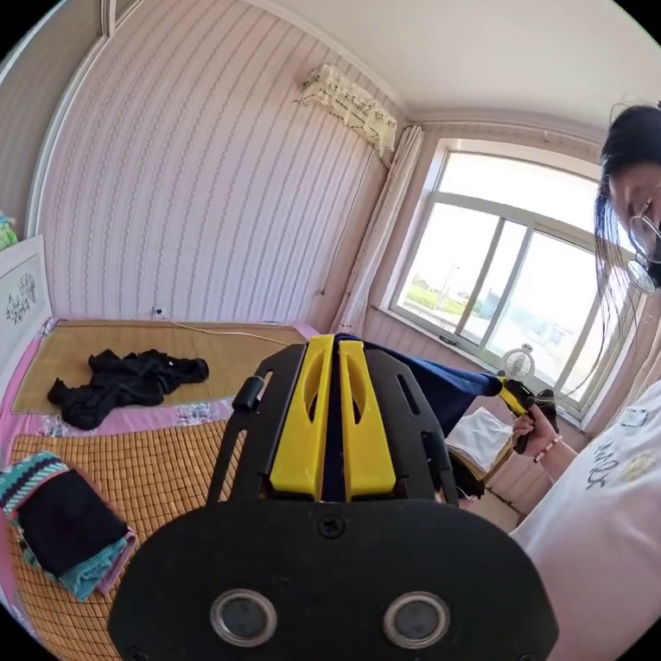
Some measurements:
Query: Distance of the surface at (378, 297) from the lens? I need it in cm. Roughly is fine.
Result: 252 cm
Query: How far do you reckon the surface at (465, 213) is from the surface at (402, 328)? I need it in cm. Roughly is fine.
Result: 133 cm
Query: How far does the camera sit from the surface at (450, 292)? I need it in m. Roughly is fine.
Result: 2.15 m
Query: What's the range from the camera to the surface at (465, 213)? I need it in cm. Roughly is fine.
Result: 201 cm
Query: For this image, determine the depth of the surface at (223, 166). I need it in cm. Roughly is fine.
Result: 140 cm
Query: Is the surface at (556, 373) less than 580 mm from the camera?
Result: no
